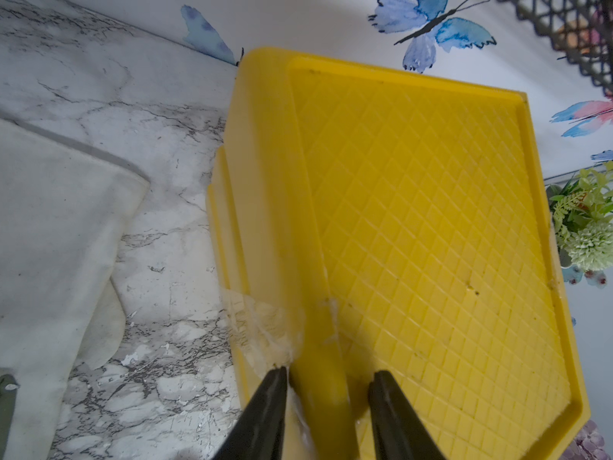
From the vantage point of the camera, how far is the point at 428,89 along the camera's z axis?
0.133 metres

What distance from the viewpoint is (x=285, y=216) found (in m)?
0.089

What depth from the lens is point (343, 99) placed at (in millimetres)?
111

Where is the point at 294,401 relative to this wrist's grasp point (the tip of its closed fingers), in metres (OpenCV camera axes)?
(-0.011, 0.001, -0.008)

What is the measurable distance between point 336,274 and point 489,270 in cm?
9.3

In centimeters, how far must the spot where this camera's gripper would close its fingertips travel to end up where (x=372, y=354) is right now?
2.0

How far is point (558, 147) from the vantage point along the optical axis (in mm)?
462

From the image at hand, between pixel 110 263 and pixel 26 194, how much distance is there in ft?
0.265

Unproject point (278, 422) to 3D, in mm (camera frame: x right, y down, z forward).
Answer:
(-8, 54, 78)

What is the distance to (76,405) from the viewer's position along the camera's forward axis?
22.8 centimetres

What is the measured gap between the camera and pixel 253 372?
17.5cm

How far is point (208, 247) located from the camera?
0.933 feet

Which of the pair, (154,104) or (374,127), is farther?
(154,104)

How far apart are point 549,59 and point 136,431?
56.1cm

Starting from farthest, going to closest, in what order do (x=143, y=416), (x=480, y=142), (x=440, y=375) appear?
(x=143, y=416)
(x=480, y=142)
(x=440, y=375)

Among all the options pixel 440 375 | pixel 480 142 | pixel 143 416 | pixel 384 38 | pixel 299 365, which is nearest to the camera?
pixel 299 365

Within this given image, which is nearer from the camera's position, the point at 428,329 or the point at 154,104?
the point at 428,329

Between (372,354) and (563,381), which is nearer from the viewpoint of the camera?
(372,354)

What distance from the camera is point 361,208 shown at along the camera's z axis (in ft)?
0.342

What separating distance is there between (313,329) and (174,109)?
0.291m

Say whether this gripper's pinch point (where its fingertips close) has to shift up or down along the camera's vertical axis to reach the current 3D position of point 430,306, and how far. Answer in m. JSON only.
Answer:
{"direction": "up", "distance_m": 0.021}

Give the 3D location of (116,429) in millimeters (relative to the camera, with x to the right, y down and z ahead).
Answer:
(-166, 164, 236)

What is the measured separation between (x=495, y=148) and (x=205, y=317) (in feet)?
0.931

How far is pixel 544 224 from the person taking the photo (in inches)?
6.11

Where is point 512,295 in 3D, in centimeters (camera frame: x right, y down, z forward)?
(11.6, 3.4, 13.6)

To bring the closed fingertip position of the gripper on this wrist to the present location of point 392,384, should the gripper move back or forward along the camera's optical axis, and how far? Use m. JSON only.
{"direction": "back", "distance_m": 0.017}

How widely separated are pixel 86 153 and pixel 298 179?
0.844 feet
